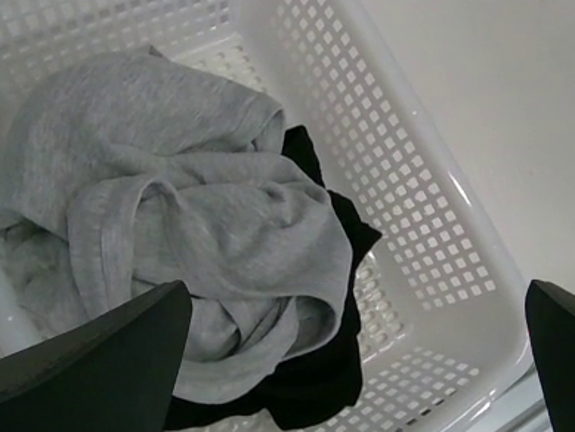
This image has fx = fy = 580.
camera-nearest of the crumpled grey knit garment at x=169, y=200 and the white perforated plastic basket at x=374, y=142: the crumpled grey knit garment
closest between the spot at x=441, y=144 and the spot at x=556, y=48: the spot at x=441, y=144
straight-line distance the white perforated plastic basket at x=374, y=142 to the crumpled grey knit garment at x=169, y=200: 15.5 cm
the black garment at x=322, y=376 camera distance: 36.0 cm
